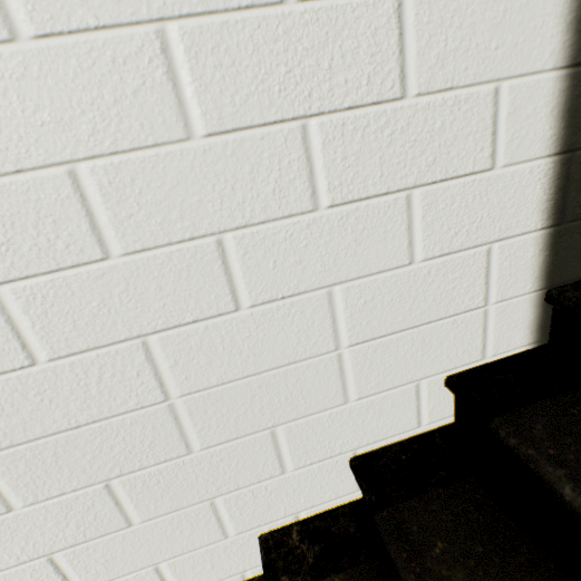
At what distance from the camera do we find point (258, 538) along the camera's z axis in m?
1.01

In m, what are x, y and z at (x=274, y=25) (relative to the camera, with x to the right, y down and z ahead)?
(-0.02, -0.43, 0.59)

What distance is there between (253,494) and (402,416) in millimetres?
454

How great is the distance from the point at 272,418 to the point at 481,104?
0.82 m

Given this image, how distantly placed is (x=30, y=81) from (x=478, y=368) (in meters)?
1.12

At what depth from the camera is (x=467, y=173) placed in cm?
76

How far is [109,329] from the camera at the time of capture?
71cm

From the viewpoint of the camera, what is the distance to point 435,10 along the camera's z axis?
632 mm

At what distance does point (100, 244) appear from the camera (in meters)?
0.65

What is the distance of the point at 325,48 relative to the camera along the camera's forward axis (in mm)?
616

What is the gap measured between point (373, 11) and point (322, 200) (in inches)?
12.6

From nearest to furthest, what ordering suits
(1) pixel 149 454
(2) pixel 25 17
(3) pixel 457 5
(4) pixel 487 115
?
(2) pixel 25 17 < (3) pixel 457 5 < (4) pixel 487 115 < (1) pixel 149 454

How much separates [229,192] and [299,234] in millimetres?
159

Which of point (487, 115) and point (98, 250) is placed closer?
point (98, 250)

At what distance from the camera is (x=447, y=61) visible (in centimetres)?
67

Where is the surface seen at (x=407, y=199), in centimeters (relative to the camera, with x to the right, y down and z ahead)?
(25, -19, 75)

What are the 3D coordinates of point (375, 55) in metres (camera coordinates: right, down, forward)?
(0.15, -0.42, 0.64)

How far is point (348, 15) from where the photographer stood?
0.61m

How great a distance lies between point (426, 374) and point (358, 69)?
72 centimetres

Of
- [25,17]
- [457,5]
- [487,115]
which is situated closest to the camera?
[25,17]

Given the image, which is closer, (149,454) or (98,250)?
(98,250)

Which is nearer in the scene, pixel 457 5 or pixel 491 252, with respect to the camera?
pixel 457 5

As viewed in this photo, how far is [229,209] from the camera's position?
0.68 meters
